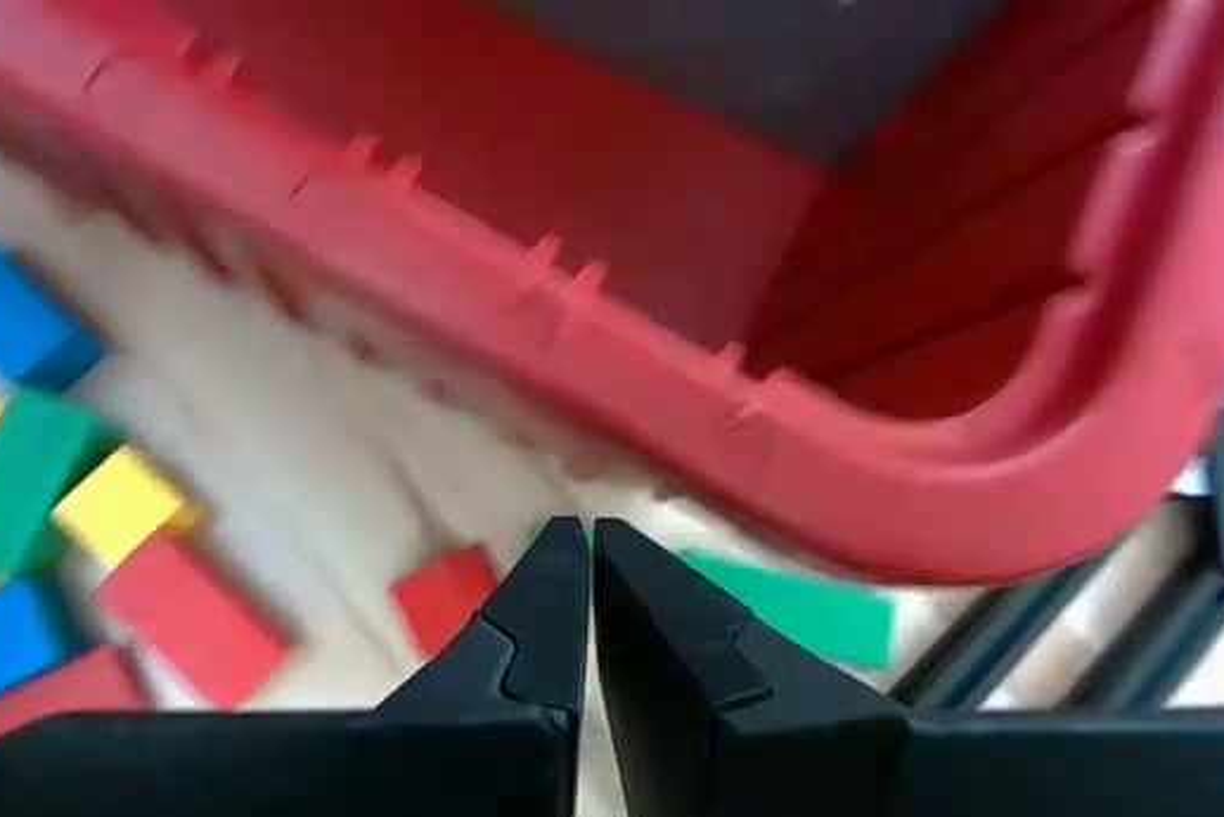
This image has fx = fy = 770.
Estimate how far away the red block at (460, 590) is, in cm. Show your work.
Physical size ~ 3.8 cm
Opposite edges: (405, 623), (494, 572)
Size in the image = sqrt((494 - 405)**2 + (623 - 572)**2) = 103 px
Depth = focal length * physical size / size in the image = 770 * 3.8 / 103 = 28.4 cm
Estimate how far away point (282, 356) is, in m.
0.307
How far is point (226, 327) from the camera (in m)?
0.307
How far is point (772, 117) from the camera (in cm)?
31.9
